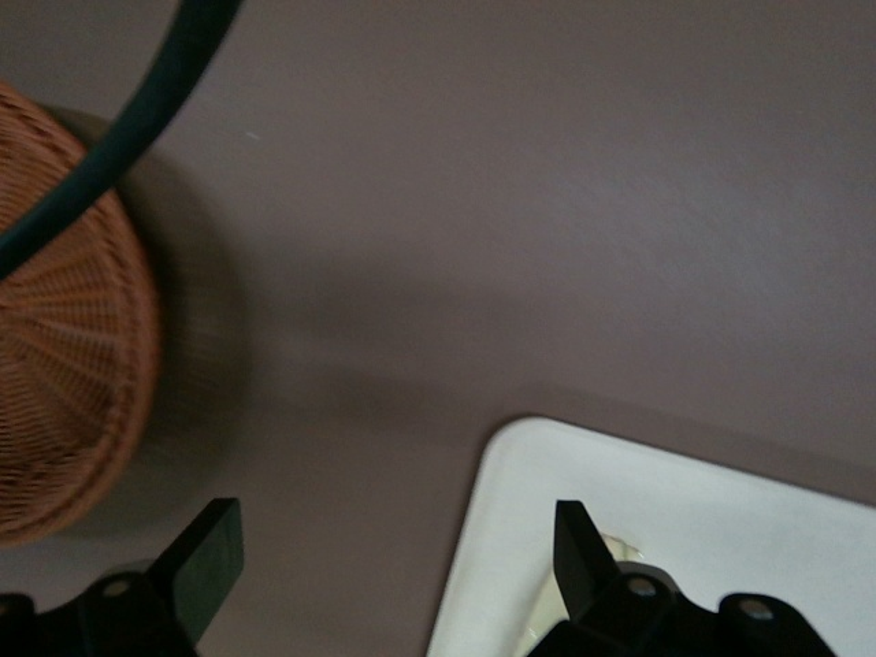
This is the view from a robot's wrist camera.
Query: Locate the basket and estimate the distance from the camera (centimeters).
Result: (69, 370), 34.8 cm
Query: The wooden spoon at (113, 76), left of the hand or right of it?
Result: This image doesn't seem to have a wooden spoon in it.
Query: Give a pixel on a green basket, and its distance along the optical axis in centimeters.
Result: I don't see any green basket in this image.
